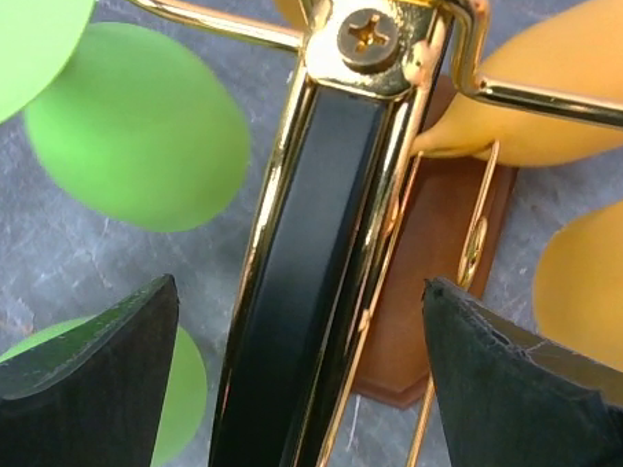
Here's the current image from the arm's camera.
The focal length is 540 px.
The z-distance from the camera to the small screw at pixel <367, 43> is 10.7 cm.
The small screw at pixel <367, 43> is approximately 1.2 cm in width.
